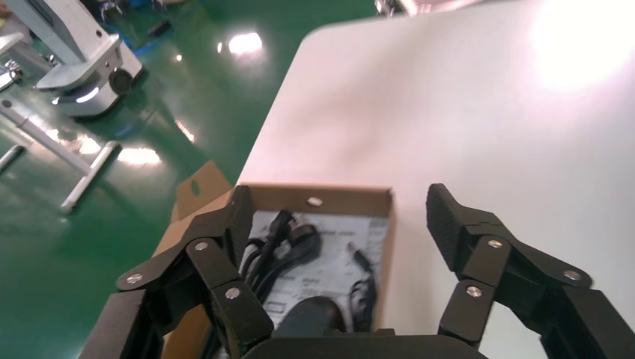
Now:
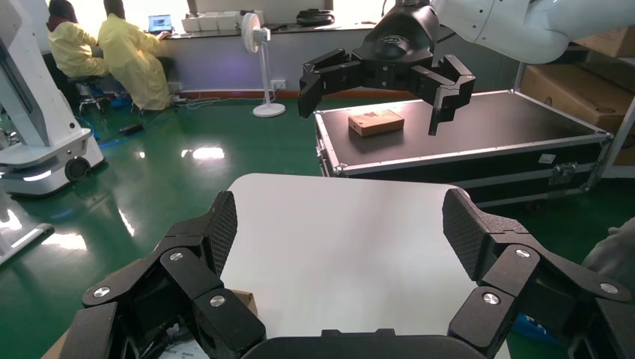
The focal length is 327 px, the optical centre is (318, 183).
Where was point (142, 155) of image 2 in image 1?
[179, 57]
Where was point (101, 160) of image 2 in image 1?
[140, 68]
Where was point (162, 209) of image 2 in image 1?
[216, 109]
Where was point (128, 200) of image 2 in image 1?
[179, 107]
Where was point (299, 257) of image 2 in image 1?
[429, 127]
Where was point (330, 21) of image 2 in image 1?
out of view
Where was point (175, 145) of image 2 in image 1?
[209, 39]
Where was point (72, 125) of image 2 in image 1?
[98, 33]
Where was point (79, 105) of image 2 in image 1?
[100, 12]
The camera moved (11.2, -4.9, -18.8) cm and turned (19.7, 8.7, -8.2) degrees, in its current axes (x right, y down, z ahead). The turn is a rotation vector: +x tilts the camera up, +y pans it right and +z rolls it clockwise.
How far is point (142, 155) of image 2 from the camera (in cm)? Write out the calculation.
Match in image 1: (179, 57)
Lens distortion: small
Corrected for the turn = (179, 57) rotated by (-19.7, -8.7, 8.2) degrees = (142, 149)
Shift in y = 149 - 155 = -6 px, too small to triangulate
Depth by eye: about 255.8 cm
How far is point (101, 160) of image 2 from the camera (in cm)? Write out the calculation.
Match in image 1: (140, 68)
Lens distortion: small
Corrected for the turn = (140, 68) rotated by (-19.7, -8.7, 8.2) degrees = (97, 152)
Shift in y = 152 - 160 = -8 px, too small to triangulate
Depth by eye: about 245.5 cm
